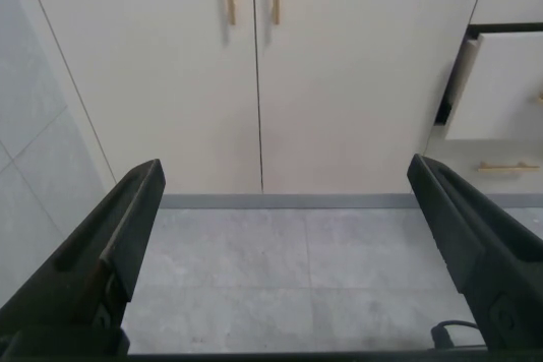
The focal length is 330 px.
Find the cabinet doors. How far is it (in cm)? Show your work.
Location: (264, 87)
Opposite edges: (259, 95), (441, 95)
Size in the image = 441 - 259 = 182 px
True size ≈ 41.7 cm
Depth = focal length * true size / size in the image = 330 * 41.7 / 182 = 75.6 cm
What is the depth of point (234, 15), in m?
0.630
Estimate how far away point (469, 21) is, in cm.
64.4
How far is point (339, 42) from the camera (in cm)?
67.4
